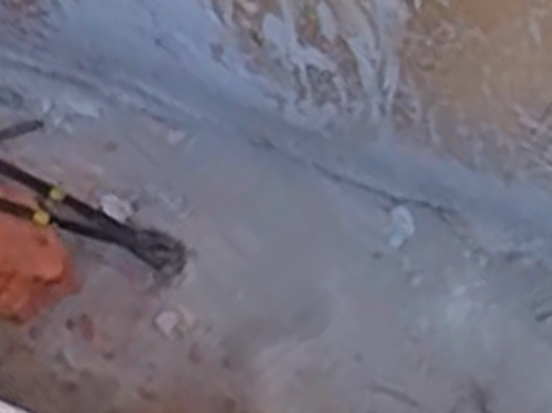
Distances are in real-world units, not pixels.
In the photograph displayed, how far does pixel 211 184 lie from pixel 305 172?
0.071 meters

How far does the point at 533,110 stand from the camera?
743mm

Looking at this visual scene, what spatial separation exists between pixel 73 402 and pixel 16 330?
6.7 centimetres

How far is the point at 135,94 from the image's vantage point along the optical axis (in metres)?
0.967

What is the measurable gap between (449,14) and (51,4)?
0.293 metres

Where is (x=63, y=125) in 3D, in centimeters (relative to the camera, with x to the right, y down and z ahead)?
(-16.6, -6.3, 100.8)

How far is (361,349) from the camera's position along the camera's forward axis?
3.136 feet

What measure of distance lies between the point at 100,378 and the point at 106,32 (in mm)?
254

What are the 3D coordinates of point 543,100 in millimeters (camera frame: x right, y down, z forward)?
(152, -60, 730)

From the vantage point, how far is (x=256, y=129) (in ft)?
3.143

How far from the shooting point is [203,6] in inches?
30.81

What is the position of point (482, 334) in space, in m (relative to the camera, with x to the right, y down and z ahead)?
(0.152, 0.094, 0.961)

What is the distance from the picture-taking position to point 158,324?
0.956 meters

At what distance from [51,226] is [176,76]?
0.140 m

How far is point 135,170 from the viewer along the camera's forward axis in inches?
38.87

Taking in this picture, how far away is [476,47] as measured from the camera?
0.702 m

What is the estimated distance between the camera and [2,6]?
879mm
